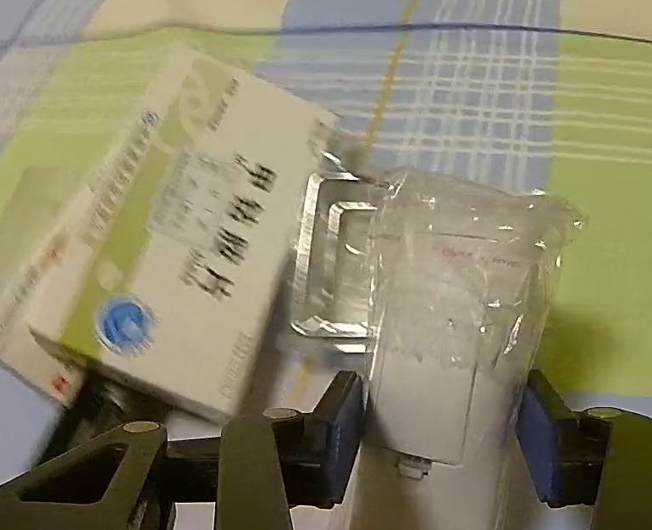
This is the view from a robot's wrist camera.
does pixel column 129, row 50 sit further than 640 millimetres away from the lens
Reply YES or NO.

NO

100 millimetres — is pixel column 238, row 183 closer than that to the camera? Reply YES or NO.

NO

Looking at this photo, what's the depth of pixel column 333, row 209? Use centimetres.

18.5 centimetres

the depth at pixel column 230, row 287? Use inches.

8.2 inches

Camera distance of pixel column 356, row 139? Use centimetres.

26.7 centimetres

